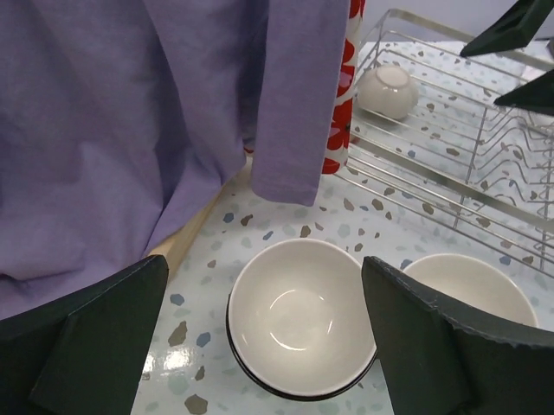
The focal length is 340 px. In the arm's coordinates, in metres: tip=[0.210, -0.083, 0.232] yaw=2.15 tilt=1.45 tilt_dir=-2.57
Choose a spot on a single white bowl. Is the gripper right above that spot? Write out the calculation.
Single white bowl: pixel (472, 285)
Going straight down, the gripper lands at: (254, 343)
Offset right in the image ≈ 0.208 m
Offset up in the image ≈ 0.058 m
Image right, in the arm's axes = (cos(yaw), sin(yaw)) = (cos(2.15), sin(2.15)) = (-0.547, 0.837)
Image up, in the arm's axes = (-sin(yaw), cos(yaw)) = (-0.837, -0.547)
Move = offset right · image right + offset up · image up = 0.208 · (-0.547, 0.837) + 0.058 · (-0.837, -0.547) = (-0.162, 0.142) m
New position = tip + move = (0.210, -0.083) + (-0.162, 0.142) = (0.048, 0.059) m
Distance to move = √((-0.162)² + 0.142²) = 0.215 m
Lined up (within 0.02 m)? 0.215 ≥ 0.02, so no
